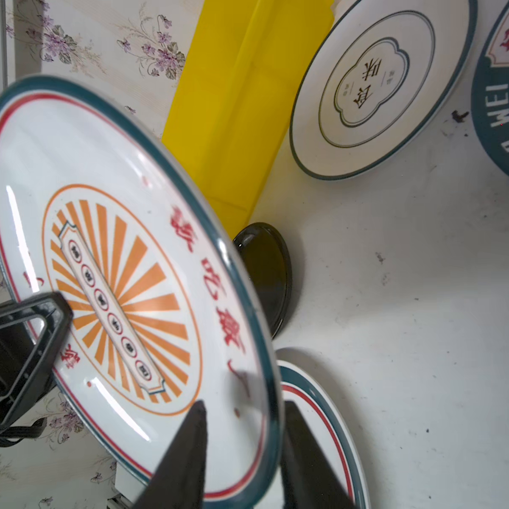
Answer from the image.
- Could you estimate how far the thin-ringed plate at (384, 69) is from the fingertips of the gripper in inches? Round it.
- Around 12 inches
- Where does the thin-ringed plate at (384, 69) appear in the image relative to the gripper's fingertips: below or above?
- Above
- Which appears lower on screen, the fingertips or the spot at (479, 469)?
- The spot at (479, 469)
